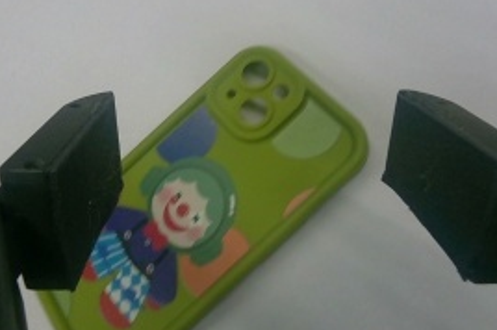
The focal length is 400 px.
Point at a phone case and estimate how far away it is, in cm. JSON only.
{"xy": [238, 167], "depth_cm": 17.2}
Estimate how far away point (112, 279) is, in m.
0.17
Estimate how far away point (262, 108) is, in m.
0.18
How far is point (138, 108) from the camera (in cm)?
20.2
